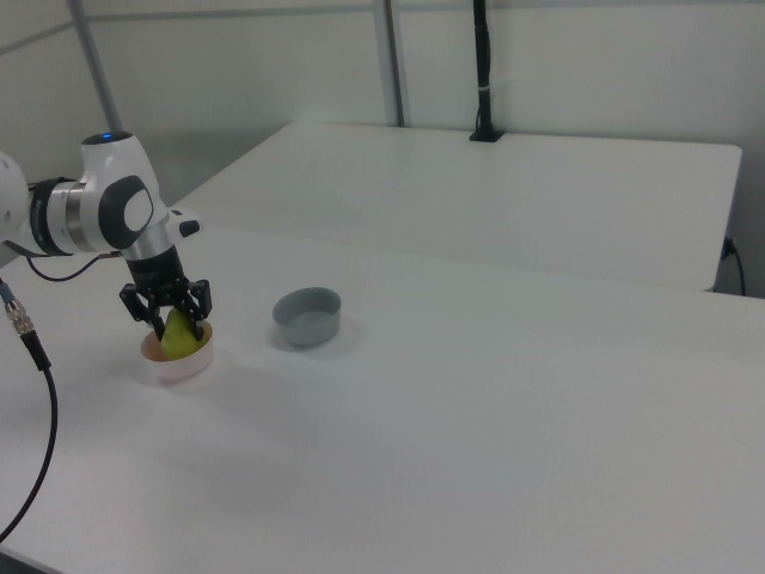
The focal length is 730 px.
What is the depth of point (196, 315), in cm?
116.8
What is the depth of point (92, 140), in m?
0.994
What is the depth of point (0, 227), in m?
0.736
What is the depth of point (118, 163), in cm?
98.1
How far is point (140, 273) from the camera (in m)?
1.095
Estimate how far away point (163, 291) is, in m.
1.142
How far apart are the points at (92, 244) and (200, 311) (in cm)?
24.2
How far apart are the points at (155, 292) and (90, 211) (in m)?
0.239
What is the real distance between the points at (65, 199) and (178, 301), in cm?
26.1
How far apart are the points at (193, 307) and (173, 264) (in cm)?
9.6
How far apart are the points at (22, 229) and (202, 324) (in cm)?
33.0
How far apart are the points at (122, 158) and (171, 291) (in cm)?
23.8
